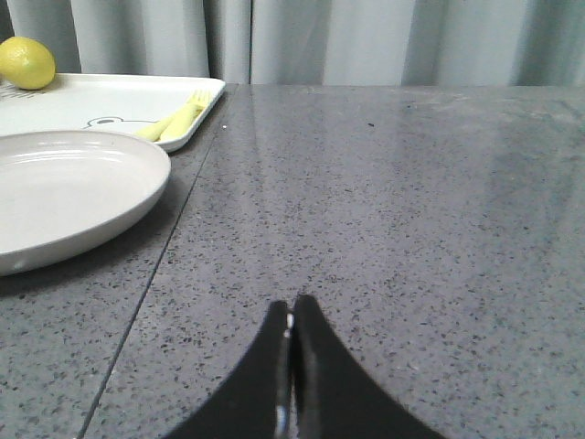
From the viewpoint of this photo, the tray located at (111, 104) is 55.4 centimeters away.
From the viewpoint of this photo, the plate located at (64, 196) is 34.3 centimeters away.
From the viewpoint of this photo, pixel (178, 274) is 26.2 centimeters away.
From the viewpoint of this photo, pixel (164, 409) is 18.4 centimeters away.
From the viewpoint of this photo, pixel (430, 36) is 68.2 centimeters away.
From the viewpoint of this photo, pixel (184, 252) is 28.2 centimeters away.
